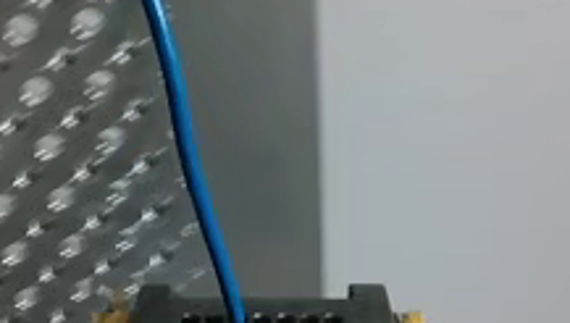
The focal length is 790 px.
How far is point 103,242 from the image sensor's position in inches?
11.02

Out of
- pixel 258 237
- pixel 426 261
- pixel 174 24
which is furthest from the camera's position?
pixel 426 261

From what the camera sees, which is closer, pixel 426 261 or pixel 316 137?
pixel 316 137

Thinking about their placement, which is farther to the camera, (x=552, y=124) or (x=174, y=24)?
(x=552, y=124)

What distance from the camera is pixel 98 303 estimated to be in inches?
11.48

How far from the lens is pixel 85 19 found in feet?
0.80

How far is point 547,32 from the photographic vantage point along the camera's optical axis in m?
0.28

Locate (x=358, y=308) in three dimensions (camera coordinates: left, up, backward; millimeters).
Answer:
(-12, -23, -124)

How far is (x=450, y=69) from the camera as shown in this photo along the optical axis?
0.28 metres

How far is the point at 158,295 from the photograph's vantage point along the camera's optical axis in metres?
0.13

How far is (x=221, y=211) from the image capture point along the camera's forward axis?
0.28m

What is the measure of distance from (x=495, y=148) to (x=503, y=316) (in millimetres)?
84

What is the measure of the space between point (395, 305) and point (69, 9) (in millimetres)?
175

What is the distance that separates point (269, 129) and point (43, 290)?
10.2cm

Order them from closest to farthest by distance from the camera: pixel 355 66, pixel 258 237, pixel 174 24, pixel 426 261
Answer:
pixel 174 24 < pixel 355 66 < pixel 258 237 < pixel 426 261

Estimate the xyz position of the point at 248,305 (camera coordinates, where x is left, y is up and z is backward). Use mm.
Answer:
(6, -23, -124)

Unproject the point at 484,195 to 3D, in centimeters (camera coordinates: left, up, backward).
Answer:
(-7.7, -1.3, -30.9)

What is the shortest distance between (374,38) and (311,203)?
0.06 m

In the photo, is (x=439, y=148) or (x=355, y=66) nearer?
(x=355, y=66)

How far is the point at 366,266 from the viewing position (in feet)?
1.03

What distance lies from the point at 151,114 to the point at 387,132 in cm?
8.5

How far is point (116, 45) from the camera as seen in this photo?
0.25 metres

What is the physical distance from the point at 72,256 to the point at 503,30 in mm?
170
